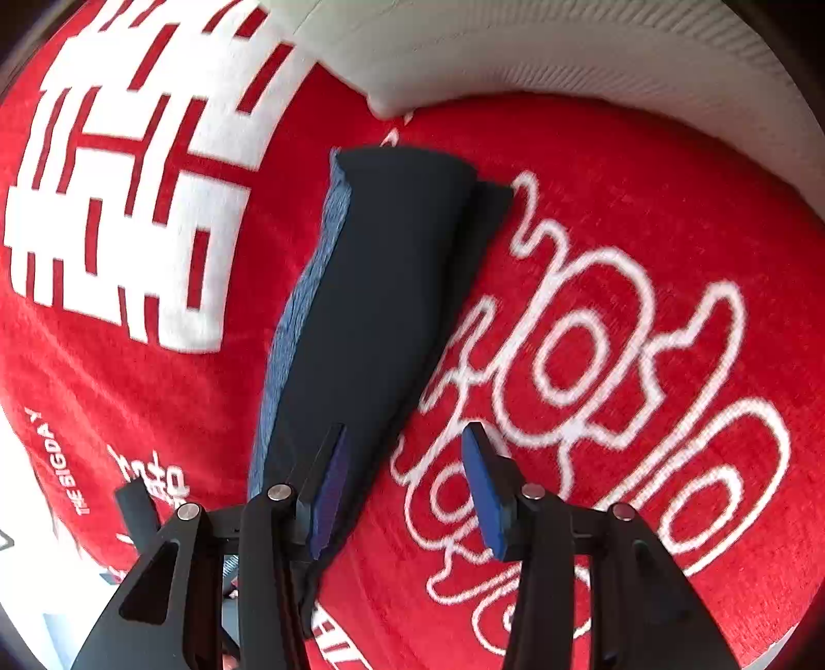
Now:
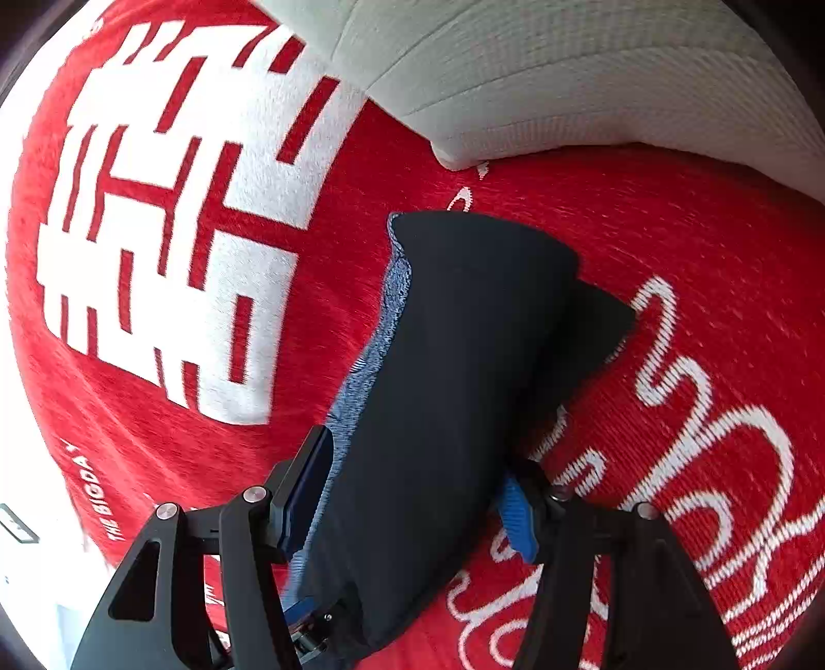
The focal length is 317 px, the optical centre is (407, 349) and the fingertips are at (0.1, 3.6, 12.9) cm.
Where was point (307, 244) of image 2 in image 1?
[258, 181]
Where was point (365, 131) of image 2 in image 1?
[312, 88]
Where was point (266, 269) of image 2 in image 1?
[222, 204]
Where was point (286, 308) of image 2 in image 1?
[238, 238]
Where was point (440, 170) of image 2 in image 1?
[373, 119]
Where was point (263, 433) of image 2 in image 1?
[216, 359]
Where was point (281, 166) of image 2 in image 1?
[239, 116]
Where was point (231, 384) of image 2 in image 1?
[188, 311]
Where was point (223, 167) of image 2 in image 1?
[189, 119]
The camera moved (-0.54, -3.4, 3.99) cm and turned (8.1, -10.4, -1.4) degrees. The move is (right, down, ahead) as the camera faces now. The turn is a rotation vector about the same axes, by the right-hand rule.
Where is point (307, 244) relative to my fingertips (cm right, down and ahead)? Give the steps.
In image 1: (258, 181)
Lens distortion: too large to triangulate
Estimated depth ≈ 22.8 cm
Right of the camera ≈ -7.7 cm
Down from the camera ≈ -8.1 cm
From the fingertips = (right, down, depth) − fingertips = (-7.7, -8.1, 22.8) − (0.1, 3.6, 12.9) = (-7.8, -11.7, 9.9) cm
Would closing now pinch that exact spot? no
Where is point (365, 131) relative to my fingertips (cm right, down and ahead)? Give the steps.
In image 1: (312, 88)
Lens distortion: too large to triangulate
Estimated depth ≈ 19.2 cm
Right of the camera ≈ -3.1 cm
Down from the camera ≈ -16.1 cm
From the fingertips = (right, down, depth) − fingertips = (-3.1, -16.1, 19.2) − (0.1, 3.6, 12.9) = (-3.2, -19.7, 6.3) cm
Would closing now pinch that exact spot? no
